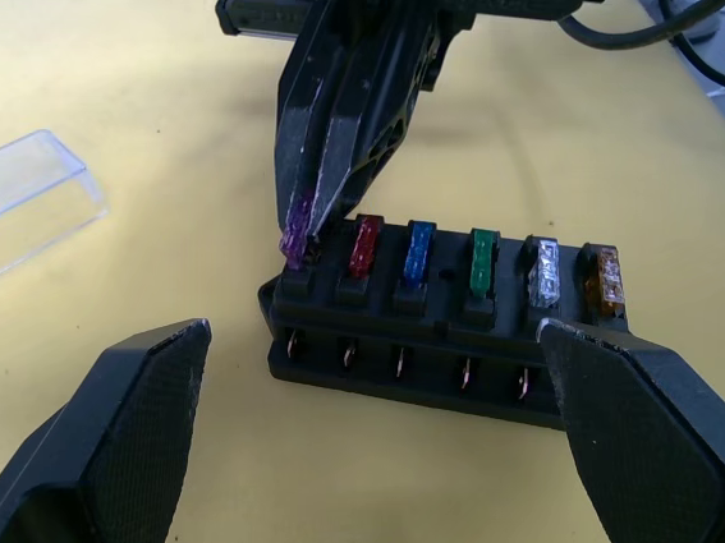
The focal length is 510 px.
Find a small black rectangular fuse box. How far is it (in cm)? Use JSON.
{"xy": [418, 314], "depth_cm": 13.2}
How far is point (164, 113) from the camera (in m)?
0.236
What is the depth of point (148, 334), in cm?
9.3
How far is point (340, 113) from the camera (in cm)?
11.6
